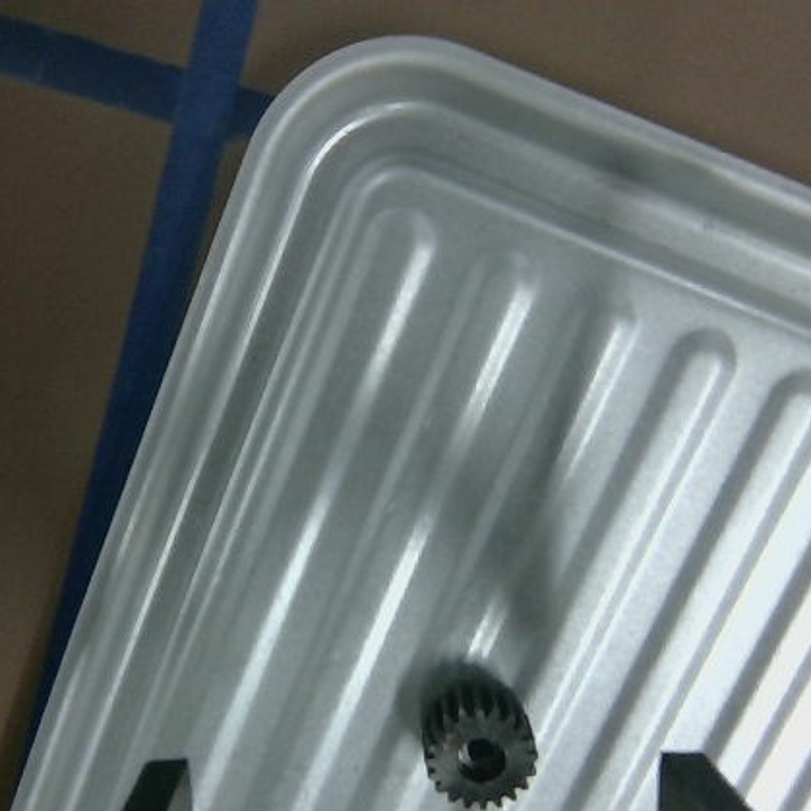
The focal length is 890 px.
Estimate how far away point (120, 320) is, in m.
0.168
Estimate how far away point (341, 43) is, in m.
0.157
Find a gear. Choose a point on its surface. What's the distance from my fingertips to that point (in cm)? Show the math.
Where the fingertips would meet: at (422, 794), depth ≈ 16.0 cm
Gear: at (480, 755), depth ≈ 17.0 cm
Forward = object depth − fingertip depth = 17.0 − 16.0 = 1.0 cm
Right of the fingertips ≈ 1.2 cm
Down from the fingertips ≈ -0.3 cm
Straight-line distance = √(forward² + right² + down²) = √(1.0² + 1.2² + (-0.3)²) = 1.6 cm
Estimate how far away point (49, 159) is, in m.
0.164
